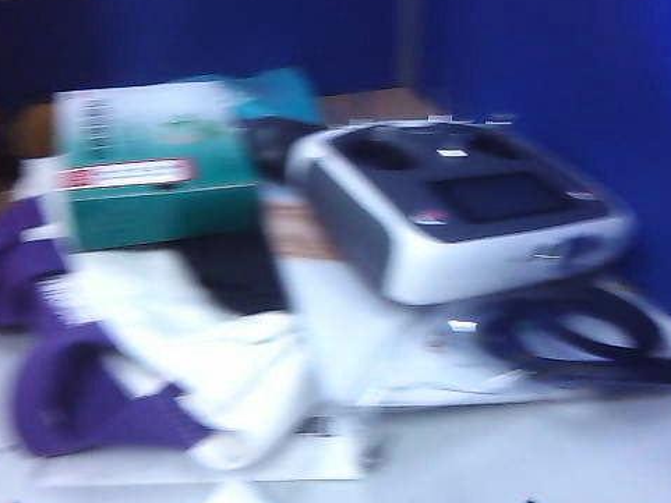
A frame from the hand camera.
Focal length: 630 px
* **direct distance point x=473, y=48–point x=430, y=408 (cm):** 37
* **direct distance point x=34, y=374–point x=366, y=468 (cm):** 16
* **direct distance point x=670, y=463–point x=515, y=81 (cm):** 32
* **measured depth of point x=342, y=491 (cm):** 28
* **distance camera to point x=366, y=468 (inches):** 12
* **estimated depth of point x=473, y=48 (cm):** 57
